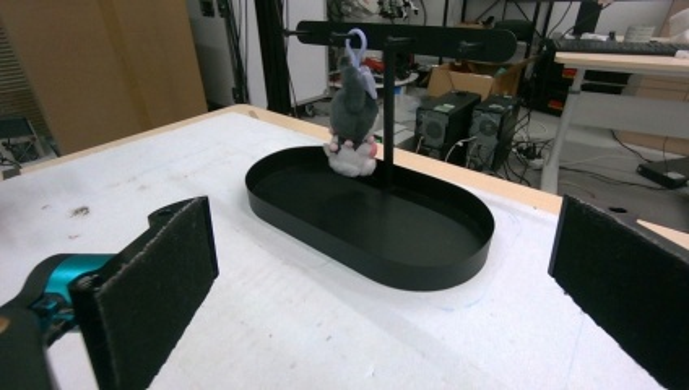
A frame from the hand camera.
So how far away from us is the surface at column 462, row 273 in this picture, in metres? approximately 0.30 m
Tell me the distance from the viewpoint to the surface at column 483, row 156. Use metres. approximately 1.74 m
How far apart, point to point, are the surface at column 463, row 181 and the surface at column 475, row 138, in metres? approximately 1.33 m
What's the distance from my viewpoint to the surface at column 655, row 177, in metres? approximately 1.72 m
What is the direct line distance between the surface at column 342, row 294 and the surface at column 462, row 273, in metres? approximately 0.10 m
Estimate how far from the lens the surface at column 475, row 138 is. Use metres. approximately 1.72 m
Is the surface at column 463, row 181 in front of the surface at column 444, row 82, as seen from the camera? yes
